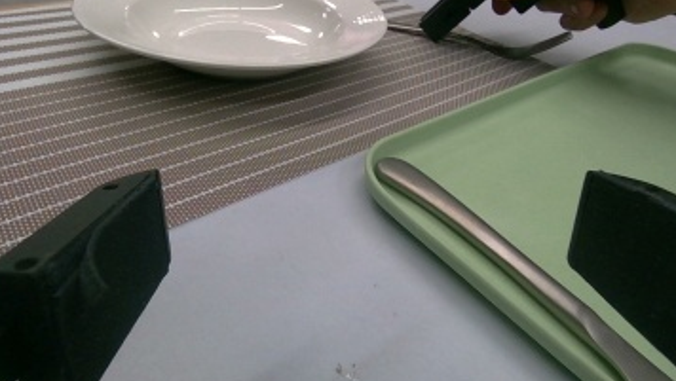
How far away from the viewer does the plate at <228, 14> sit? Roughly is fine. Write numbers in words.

thirty-four centimetres

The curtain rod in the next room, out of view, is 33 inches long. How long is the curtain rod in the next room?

33 inches

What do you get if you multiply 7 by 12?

Multiplying 7 by 12 gives 84.

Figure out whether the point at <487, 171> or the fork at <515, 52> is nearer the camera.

the point at <487, 171>

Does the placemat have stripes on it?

Yes, it does.

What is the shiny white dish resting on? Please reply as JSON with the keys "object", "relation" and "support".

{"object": "white dish", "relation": "on", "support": "striped placemat"}

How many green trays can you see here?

There is one green tray.

